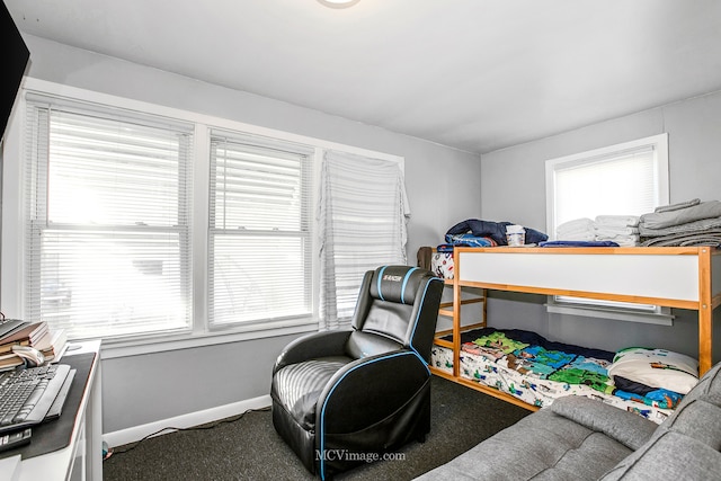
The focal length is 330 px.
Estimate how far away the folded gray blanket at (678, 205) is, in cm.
218.6
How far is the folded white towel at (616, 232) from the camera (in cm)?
248.6
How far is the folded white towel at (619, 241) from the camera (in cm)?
242.0
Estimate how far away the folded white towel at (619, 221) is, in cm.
247.1
